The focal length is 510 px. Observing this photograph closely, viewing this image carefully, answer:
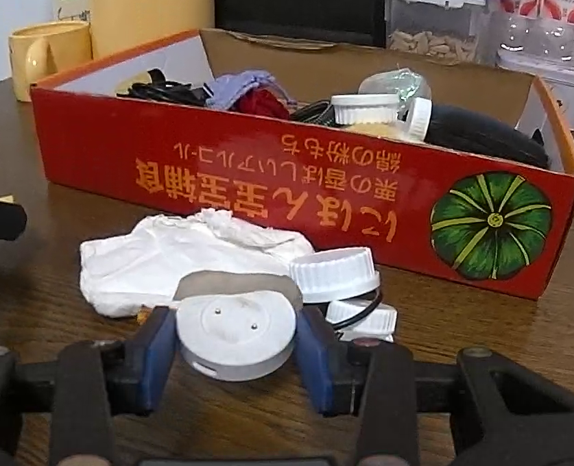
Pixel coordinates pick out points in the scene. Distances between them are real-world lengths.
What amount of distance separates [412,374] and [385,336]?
12.3 centimetres

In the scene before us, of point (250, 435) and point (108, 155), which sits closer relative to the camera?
point (250, 435)

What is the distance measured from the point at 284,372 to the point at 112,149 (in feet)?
0.577

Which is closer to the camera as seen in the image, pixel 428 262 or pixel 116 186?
pixel 428 262

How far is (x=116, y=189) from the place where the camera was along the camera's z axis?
311mm

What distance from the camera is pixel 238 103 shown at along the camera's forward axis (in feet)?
1.119

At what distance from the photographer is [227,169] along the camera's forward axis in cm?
27.0

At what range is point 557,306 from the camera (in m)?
0.242

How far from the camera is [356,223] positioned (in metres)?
0.259

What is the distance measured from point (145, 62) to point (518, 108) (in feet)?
1.072

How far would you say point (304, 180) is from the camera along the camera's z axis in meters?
0.257

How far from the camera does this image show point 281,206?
0.270 m

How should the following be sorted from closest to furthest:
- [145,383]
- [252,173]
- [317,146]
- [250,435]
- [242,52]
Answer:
[145,383]
[250,435]
[317,146]
[252,173]
[242,52]

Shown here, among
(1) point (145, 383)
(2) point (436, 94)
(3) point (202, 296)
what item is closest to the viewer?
(1) point (145, 383)

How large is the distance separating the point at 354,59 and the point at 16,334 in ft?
1.185

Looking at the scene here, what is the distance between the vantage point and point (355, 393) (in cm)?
9.7

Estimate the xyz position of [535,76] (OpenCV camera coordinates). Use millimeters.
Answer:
(214, -128, 382)

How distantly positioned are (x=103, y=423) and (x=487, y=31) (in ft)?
1.841

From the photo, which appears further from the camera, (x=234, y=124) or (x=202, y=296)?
(x=234, y=124)

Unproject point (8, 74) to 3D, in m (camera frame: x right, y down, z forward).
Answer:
(-0.565, -0.321, 0.895)

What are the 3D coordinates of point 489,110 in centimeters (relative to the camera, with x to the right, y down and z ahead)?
(18.0, -10.4, 41.6)

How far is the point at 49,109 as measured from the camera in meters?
0.297

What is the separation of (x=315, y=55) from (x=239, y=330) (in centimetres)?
36.7
